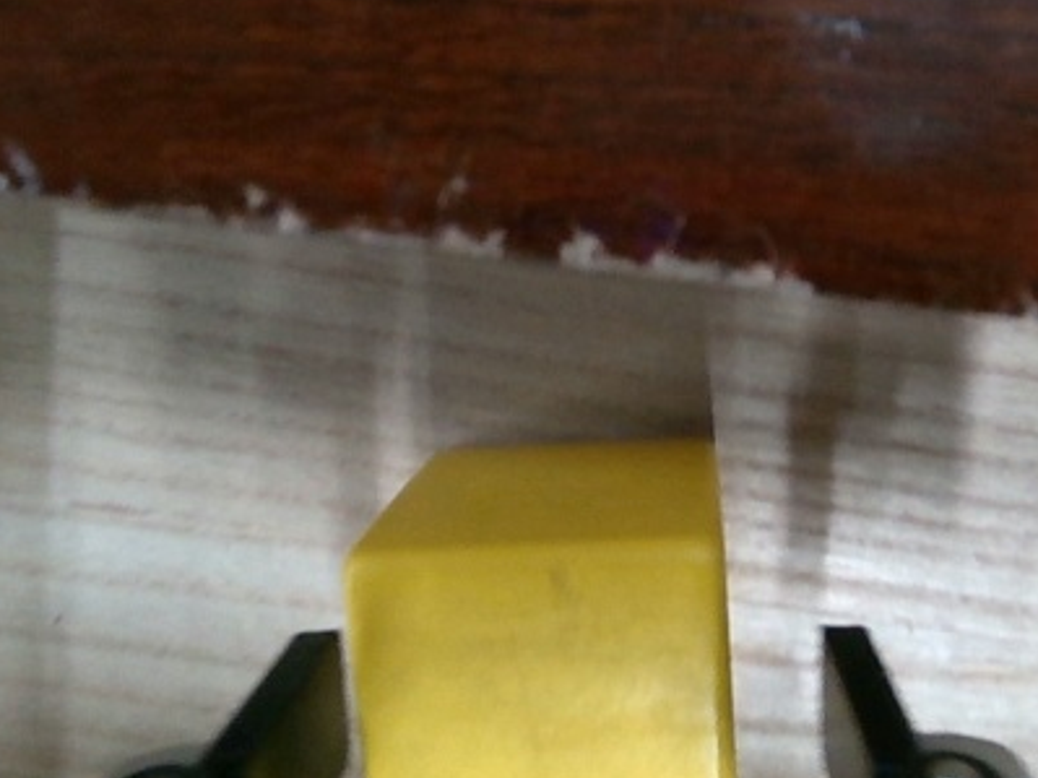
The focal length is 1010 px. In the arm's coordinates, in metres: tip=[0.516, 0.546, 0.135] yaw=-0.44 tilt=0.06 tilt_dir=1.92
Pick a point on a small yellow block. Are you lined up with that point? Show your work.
Small yellow block: at (534, 591)
Going straight down, the gripper lands at: (582, 662)
Offset right in the picture ~ -0.001 m
Offset up in the picture ~ 0.026 m
Picture right, in the arm's axes = (cos(yaw), sin(yaw)) = (cos(-0.44), sin(-0.44)) = (0.905, -0.426)
Picture up, in the arm's axes = (-sin(yaw), cos(yaw)) = (0.426, 0.905)
Move = offset right * picture right + offset up * picture up = -0.001 * (0.905, -0.426) + 0.026 * (0.426, 0.905) = (0.010, 0.024) m
New position = tip + move = (0.516, 0.546) + (0.010, 0.024) = (0.526, 0.570) m
Length of the move = sqrt(0.010**2 + 0.024**2) = 0.026 m
Lined up (within 0.02 m)? 0.026 >= 0.02, so no
